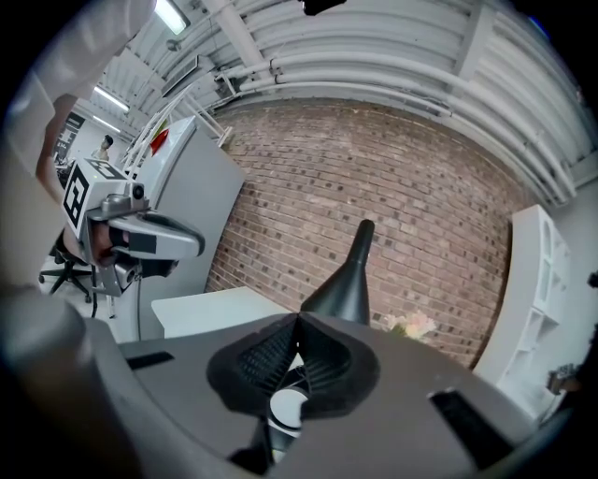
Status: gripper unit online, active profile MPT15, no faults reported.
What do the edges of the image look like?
The corners are black and the view is curved, as with a fisheye lens.
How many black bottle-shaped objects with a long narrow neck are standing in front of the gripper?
One
What is the true 3D distance from the spot at (408, 288) to the lamp seen at (348, 279)?
around 68.0 cm
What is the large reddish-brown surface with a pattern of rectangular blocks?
It is a brick wall.
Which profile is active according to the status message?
MPT15
Measure the straight-line distance from the spot at (317, 132) to the spot at (356, 280).
around 113.8 cm
